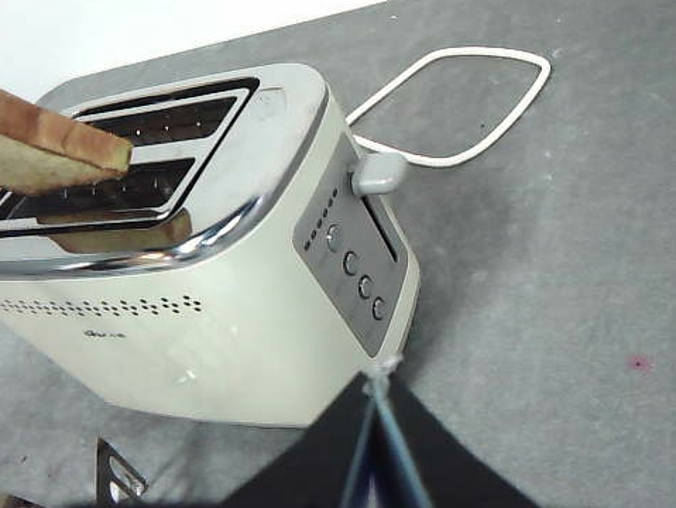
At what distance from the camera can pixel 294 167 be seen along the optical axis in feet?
1.016

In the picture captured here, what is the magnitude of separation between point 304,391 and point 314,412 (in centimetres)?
2.2

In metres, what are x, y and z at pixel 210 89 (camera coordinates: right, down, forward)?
(-0.075, -0.098, 0.387)

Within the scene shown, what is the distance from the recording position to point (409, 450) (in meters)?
0.094

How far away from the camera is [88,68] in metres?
1.054

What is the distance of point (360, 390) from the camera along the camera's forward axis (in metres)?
0.118

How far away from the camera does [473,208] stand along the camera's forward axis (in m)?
0.490

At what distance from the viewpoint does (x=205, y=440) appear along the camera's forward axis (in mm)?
452

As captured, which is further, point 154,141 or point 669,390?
point 154,141

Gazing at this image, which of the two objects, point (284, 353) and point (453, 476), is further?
point (284, 353)

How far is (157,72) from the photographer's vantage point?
95.4cm

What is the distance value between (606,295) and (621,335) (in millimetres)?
31

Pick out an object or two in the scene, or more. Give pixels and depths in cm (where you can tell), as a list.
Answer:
- white power cord [453,109]
- side lever [378,174]: 34.0 cm

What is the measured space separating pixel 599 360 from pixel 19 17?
0.999m

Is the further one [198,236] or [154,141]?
[154,141]

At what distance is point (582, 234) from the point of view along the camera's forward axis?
0.428 m

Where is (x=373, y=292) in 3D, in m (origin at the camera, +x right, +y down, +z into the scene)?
(0.021, 0.023, 0.369)

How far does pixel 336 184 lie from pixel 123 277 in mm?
115
